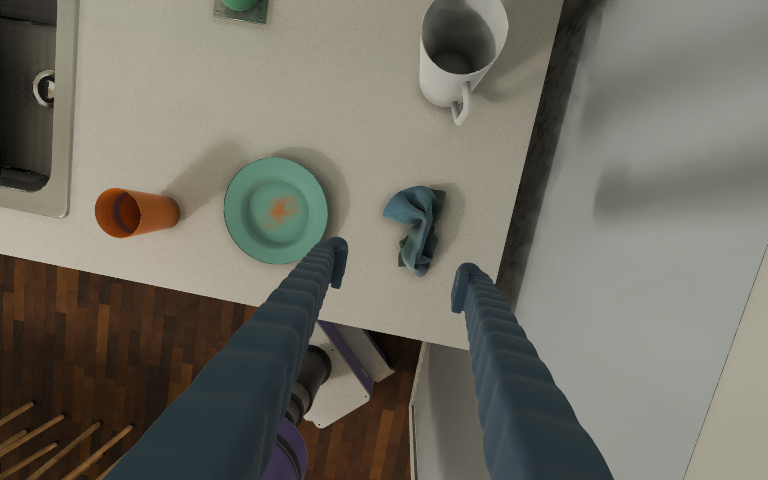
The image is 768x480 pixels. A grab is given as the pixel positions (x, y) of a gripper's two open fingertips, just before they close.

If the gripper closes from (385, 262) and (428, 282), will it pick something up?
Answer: No

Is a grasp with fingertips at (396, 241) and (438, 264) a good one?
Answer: Yes

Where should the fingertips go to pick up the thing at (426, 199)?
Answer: [[398, 231], [448, 239]]

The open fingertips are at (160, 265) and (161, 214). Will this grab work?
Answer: No

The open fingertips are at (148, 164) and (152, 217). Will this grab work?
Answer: No

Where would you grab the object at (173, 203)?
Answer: [[150, 184], [152, 240]]

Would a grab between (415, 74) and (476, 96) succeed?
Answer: Yes

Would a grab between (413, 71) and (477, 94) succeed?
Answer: Yes

